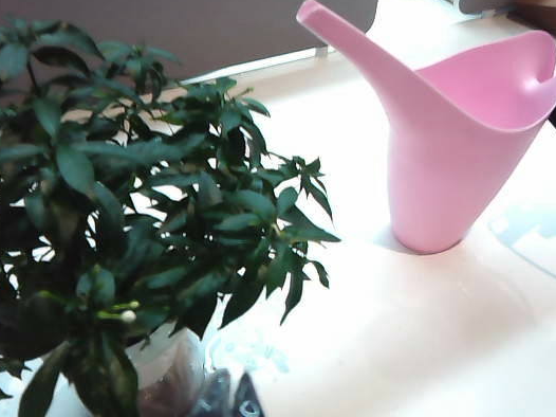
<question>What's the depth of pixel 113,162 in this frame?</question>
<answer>That's 16.9 cm.</answer>
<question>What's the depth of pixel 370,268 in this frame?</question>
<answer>That's 53.2 cm.</answer>
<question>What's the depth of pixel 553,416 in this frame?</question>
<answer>That's 41.9 cm.</answer>
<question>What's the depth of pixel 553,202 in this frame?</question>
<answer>That's 60.8 cm.</answer>
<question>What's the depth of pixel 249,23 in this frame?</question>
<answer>That's 76.9 cm.</answer>
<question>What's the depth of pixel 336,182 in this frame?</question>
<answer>That's 63.0 cm.</answer>
